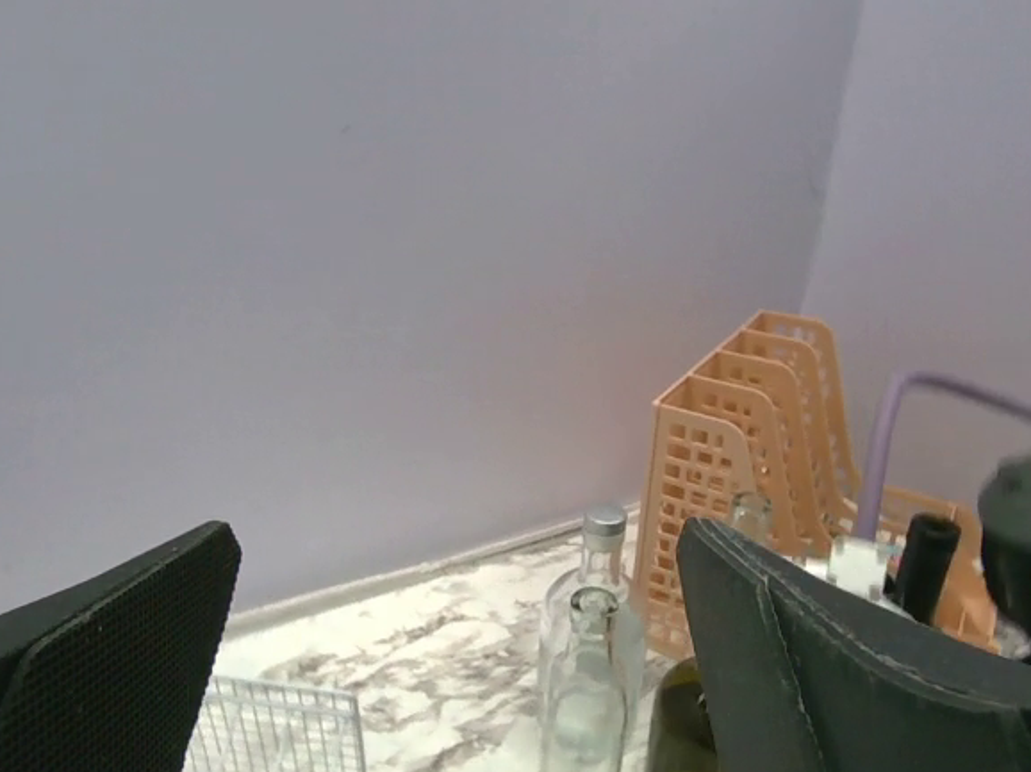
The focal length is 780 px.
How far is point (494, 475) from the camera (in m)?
0.93
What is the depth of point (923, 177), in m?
0.87
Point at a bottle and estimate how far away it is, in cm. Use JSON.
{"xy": [584, 722], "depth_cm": 49.5}
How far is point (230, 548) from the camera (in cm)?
14.6
